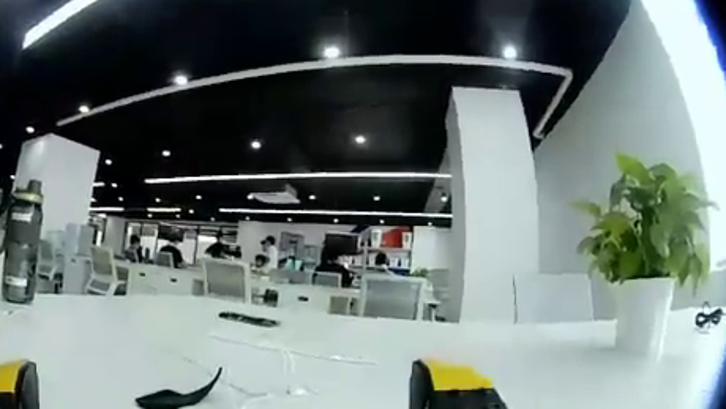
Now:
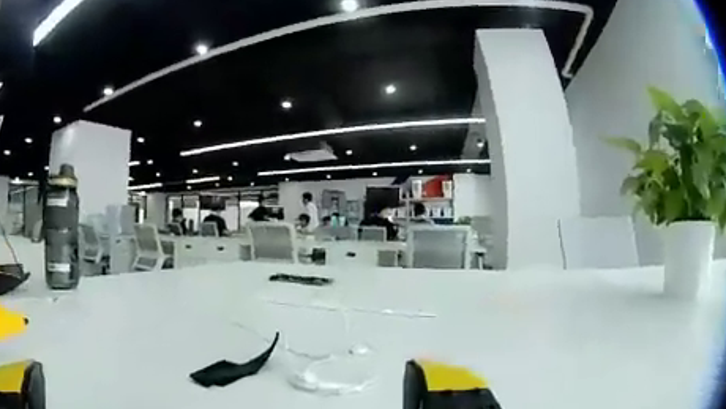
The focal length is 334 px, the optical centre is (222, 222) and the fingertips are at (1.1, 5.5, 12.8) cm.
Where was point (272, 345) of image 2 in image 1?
[214, 379]
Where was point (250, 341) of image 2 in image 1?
[193, 373]
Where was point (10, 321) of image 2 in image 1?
out of view
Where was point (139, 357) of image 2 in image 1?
[88, 378]
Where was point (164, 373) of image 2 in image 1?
[112, 395]
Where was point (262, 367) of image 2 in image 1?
[203, 399]
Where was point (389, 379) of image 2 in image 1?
out of view
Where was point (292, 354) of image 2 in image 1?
[234, 389]
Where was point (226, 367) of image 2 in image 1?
[170, 395]
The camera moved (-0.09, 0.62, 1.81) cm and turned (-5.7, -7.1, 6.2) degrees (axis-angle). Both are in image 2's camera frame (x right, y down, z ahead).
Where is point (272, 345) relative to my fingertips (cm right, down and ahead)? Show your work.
Match in image 1: (214, 379)
Lens distortion: small
Corrected for the turn = (214, 379) rotated by (5.7, 7.1, -6.2) degrees = (270, 339)
Shift in y = 339 - 345 = -6 px, too small to triangulate
Estimated depth: about 29.3 cm
Right of the camera: about 4.6 cm
Down from the camera: about 11.4 cm
Offset = (right, down, depth) - fingertips = (4.6, 11.4, 29.3) - (1.1, 5.5, 12.8) = (3.5, 5.9, 16.5) cm
Between the fingers? no
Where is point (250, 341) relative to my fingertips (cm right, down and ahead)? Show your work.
Match in image 1: (193, 373)
Lens distortion: small
Corrected for the turn = (193, 373) rotated by (5.7, 7.1, -6.2) degrees = (249, 335)
Shift in y = 335 - 341 = -6 px, too small to triangulate
Estimated depth: about 34.5 cm
Right of the camera: about 3.0 cm
Down from the camera: about 12.9 cm
Offset = (right, down, depth) - fingertips = (3.0, 12.9, 34.5) - (1.1, 5.5, 12.8) = (1.9, 7.4, 21.7) cm
Between the fingers? no
